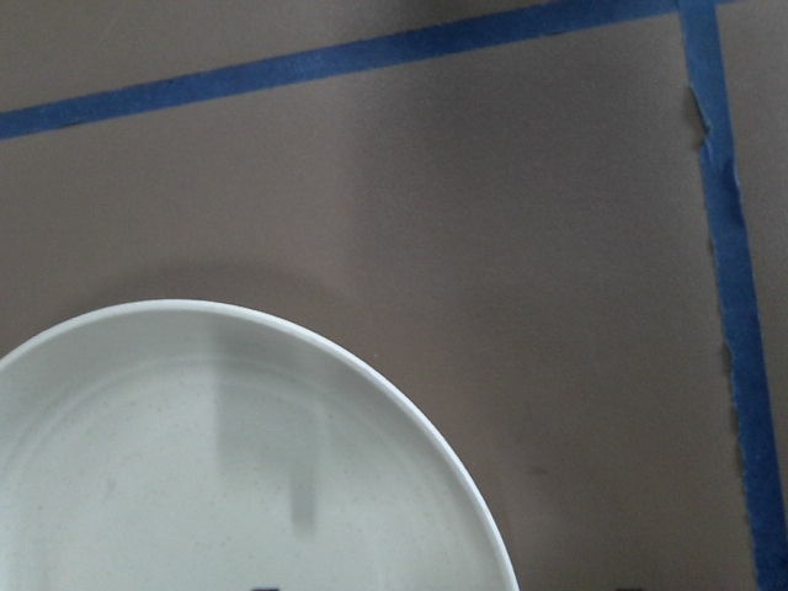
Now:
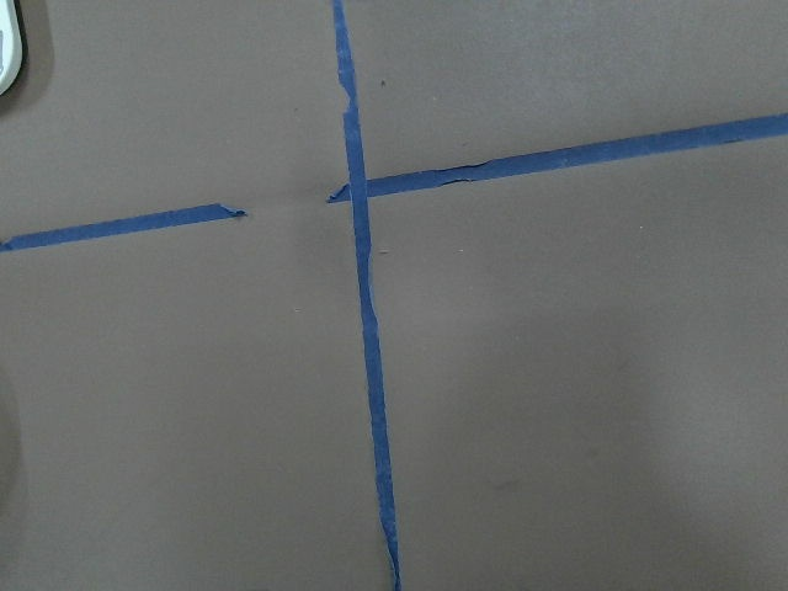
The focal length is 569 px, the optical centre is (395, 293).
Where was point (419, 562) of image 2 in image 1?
out of view
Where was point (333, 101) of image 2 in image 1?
out of view
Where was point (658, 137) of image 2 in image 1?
[4, 119]
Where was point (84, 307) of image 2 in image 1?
out of view
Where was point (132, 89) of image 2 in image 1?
out of view
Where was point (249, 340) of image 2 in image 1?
out of view
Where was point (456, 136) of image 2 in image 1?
out of view
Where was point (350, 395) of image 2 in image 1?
out of view
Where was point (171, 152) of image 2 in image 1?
out of view
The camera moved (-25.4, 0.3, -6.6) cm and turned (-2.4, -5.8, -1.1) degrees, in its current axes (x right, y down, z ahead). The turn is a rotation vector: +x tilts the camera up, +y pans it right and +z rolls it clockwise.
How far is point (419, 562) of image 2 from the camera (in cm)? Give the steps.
Match in image 1: out of view, so can't triangulate
Depth by eye ≈ 32.9 cm
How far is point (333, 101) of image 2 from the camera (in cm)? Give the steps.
Match in image 1: out of view, so can't triangulate
Depth by eye ≈ 33.2 cm
